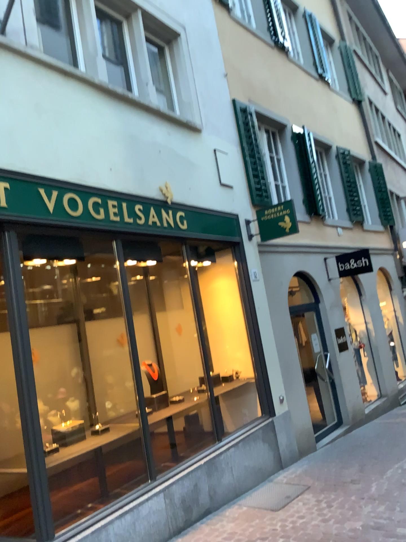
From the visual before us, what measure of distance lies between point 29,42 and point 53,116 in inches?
25.3

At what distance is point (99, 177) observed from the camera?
416 cm

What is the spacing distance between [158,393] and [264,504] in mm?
1494

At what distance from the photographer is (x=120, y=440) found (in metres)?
4.05

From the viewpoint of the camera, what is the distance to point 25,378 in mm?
3174

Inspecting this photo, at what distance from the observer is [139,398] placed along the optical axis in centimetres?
438

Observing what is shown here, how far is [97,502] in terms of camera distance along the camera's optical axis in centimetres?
392

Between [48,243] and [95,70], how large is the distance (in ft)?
6.26

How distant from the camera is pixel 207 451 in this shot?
182 inches

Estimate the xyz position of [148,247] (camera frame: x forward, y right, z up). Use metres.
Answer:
(4.77, -0.57, 0.18)

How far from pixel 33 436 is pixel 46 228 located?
5.09 feet

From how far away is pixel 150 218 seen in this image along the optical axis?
466 centimetres

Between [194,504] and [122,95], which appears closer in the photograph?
[194,504]

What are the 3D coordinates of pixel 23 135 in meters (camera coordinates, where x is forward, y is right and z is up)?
(3.54, -1.40, 1.01)

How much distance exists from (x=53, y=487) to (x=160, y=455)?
1.07 metres

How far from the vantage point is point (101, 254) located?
4.19 m

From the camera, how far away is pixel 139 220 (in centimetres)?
453

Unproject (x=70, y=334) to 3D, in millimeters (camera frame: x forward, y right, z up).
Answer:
(4500, -1315, -689)

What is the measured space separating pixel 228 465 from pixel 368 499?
1.41m

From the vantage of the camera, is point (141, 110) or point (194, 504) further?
point (141, 110)
